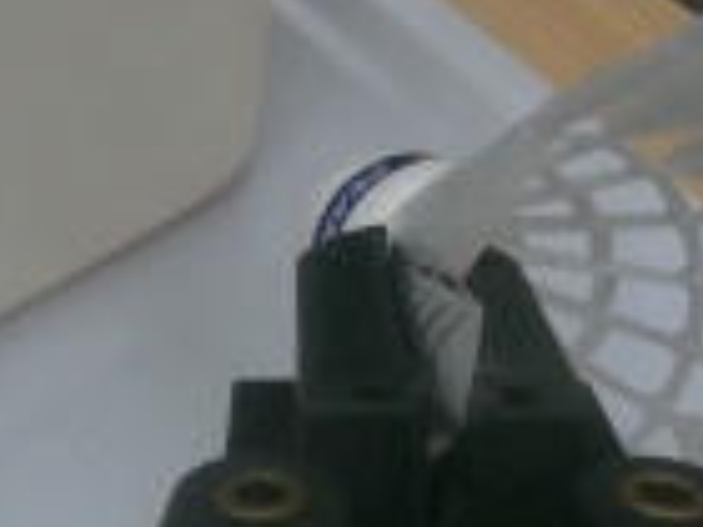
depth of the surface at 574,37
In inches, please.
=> Roughly 17.2 inches from the viewpoint.
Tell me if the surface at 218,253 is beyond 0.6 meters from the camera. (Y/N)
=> N
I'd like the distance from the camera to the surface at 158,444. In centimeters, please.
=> Depth: 28.9 centimeters.
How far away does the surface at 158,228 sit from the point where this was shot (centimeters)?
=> It's 32.2 centimeters away.
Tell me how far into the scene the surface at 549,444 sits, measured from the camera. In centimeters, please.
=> Maybe 7.8 centimeters.
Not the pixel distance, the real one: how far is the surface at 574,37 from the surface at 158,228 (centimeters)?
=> Roughly 20.1 centimeters in a straight line.
